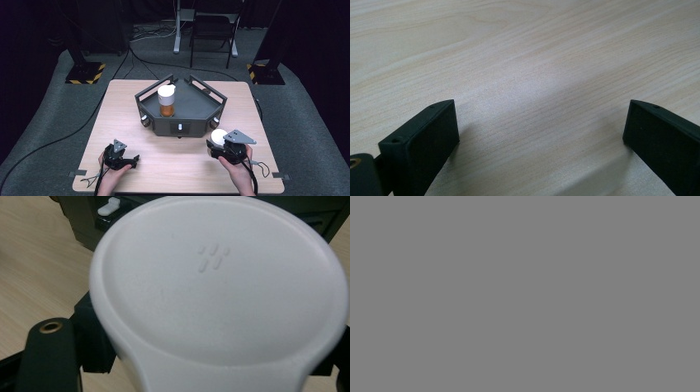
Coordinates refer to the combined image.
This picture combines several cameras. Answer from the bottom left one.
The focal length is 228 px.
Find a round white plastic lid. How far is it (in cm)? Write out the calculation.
Pixel: (218, 282)
Opposite edges: (90, 291), (348, 291)
Size in the image = 348 - 90 = 258 px
Physical size ~ 8.0 cm
Depth = focal length * physical size / size in the image = 228 * 8.0 / 258 = 7.1 cm
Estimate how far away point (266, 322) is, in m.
0.065
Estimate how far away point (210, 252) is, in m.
0.082
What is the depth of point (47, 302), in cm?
25.9
